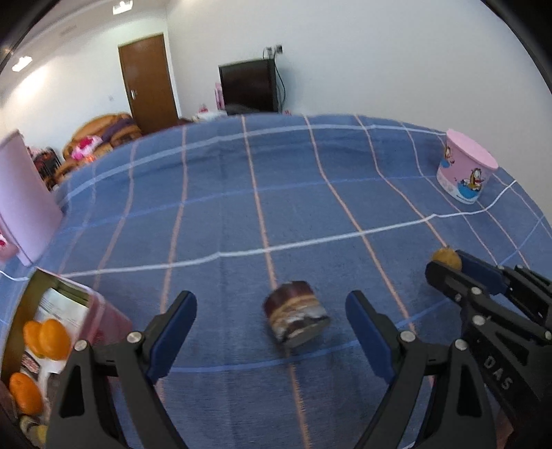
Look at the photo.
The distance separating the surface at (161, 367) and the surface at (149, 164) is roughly 0.279 m.
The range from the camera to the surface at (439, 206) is 0.209 m.
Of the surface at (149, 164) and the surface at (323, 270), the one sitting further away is the surface at (149, 164).
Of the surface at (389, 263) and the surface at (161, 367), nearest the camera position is the surface at (161, 367).
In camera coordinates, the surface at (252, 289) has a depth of 0.153 m.
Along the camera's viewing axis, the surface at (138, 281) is 0.161 m out.
